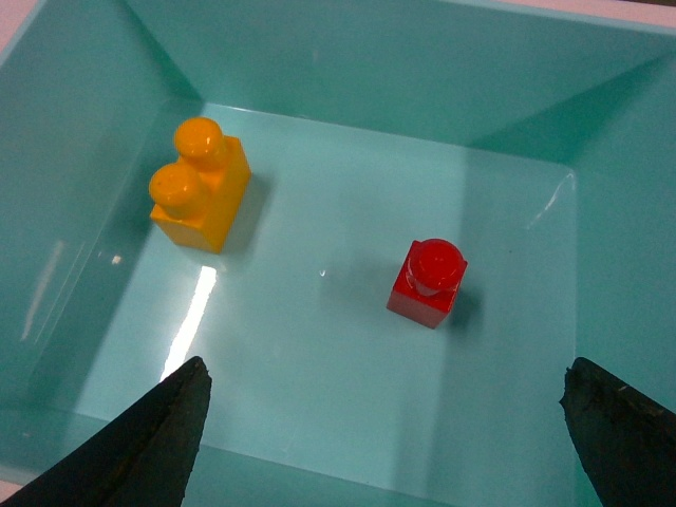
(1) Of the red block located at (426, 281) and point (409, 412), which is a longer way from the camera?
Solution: Point (409, 412).
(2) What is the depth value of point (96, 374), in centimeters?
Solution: Around 23.5 cm.
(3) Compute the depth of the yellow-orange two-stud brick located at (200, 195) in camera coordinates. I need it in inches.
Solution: Around 8.7 in.
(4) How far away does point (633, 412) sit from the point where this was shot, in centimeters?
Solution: Around 8.2 cm.
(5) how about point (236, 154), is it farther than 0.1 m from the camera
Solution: Yep.
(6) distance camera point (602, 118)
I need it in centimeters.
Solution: Around 24.0 cm.
